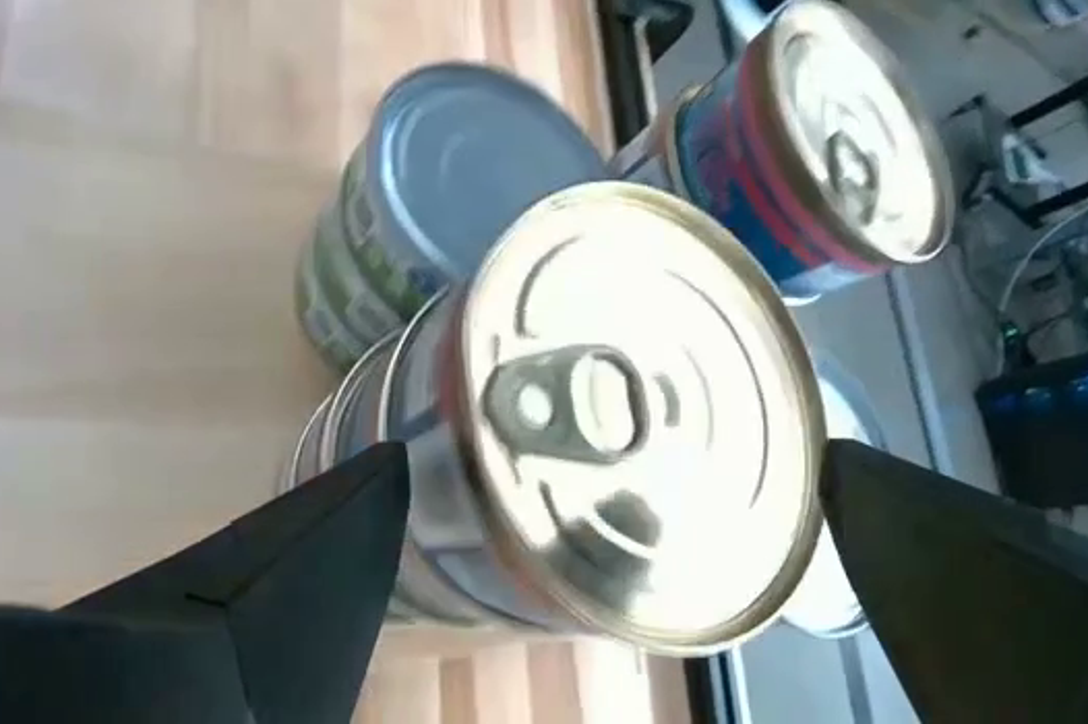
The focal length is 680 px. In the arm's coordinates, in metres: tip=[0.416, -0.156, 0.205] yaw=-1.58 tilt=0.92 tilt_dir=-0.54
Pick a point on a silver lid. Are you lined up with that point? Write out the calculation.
Silver lid: at (642, 394)
Where the gripper would land if lowered straight down: (612, 474)
Gap right in the image ≈ 0.005 m
Gap up in the image ≈ 0.014 m
Image right, in the arm's axes = (cos(yaw), sin(yaw)) = (cos(-1.58), sin(-1.58)) = (-0.009, -1.000)
Image up, in the arm's axes = (-sin(yaw), cos(yaw)) = (1.000, -0.009)
Move = gap right * image right + gap up * image up = 0.005 * (-0.009, -1.000) + 0.014 * (1.000, -0.009) = (0.014, -0.005) m
New position = tip + move = (0.416, -0.156) + (0.014, -0.005) = (0.430, -0.161) m
Distance to move = sqrt(0.014^2 + (-0.005)^2) = 0.015 m
Lined up (within 0.02 m)? 0.015 < 0.02, so yes
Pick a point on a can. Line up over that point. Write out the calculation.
Can: at (811, 158)
Where the gripper would land if lowered straight down: (612, 474)
Gap right in the image ≈ 0.070 m
Gap up in the image ≈ 0.095 m
Image right, in the arm's axes = (cos(yaw), sin(yaw)) = (cos(-1.58), sin(-1.58)) = (-0.009, -1.000)
Image up, in the arm's axes = (-sin(yaw), cos(yaw)) = (1.000, -0.009)
Move = gap right * image right + gap up * image up = 0.070 * (-0.009, -1.000) + 0.095 * (1.000, -0.009) = (0.094, -0.071) m
New position = tip + move = (0.416, -0.156) + (0.094, -0.071) = (0.510, -0.227) m
Distance to move = sqrt(0.094^2 + (-0.071)^2) = 0.118 m
Lined up already (within 0.02 m)? 0.118 >= 0.02, so no
